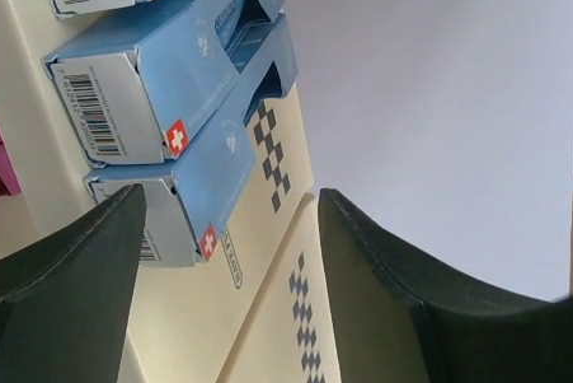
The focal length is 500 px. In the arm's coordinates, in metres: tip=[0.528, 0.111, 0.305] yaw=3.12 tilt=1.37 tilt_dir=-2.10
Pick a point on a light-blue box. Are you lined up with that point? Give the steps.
Light-blue box: pixel (192, 190)
Spot straight below the gripper: (188, 199)
Offset right in the image ≈ 0.002 m
Offset up in the image ≈ 0.003 m
Image right, in the arm's axes = (cos(yaw), sin(yaw)) = (cos(3.12), sin(3.12)) = (-1.000, 0.022)
Image up, in the arm's axes = (-sin(yaw), cos(yaw)) = (-0.022, -1.000)
Move = offset right × image right + offset up × image up = 0.002 × (-1.000, 0.022) + 0.003 × (-0.022, -1.000) = (-0.002, -0.003) m
New position = tip + move = (0.528, 0.111) + (-0.002, -0.003) = (0.526, 0.108) m
Distance to move = √((-0.002)² + (-0.003)²) = 0.004 m
Lined up (within 0.02 m)? 0.004 < 0.02, so yes
